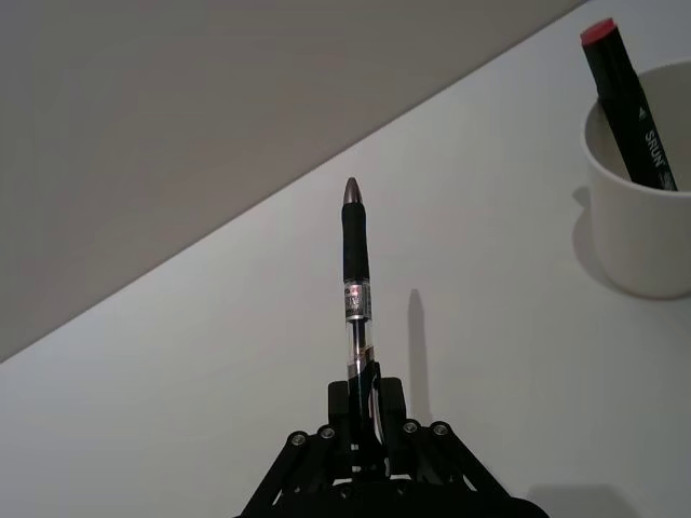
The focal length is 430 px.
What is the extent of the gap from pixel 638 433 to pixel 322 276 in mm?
234

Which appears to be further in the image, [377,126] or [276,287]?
[377,126]

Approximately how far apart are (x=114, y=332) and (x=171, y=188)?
0.151m

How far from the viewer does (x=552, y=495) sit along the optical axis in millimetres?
222

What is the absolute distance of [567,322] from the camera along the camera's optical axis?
0.876 ft

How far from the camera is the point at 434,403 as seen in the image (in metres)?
0.268

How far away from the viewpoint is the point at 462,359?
27.8 centimetres

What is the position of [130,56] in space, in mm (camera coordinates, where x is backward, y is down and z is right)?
(-337, -157, -173)

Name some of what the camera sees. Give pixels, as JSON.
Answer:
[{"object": "black-and-clear plastic pen", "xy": [355, 284]}]

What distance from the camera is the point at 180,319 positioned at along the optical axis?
388mm

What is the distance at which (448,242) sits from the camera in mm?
331

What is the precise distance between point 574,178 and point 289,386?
0.877ft

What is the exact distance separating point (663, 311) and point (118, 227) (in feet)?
1.510

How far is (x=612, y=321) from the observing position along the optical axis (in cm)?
25.8

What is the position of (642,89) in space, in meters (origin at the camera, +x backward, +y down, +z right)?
(-0.200, -0.078, 0.141)

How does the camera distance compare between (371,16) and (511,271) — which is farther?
(371,16)

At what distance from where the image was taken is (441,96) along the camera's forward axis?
44.4cm

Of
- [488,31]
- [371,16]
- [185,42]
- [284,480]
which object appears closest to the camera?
[284,480]
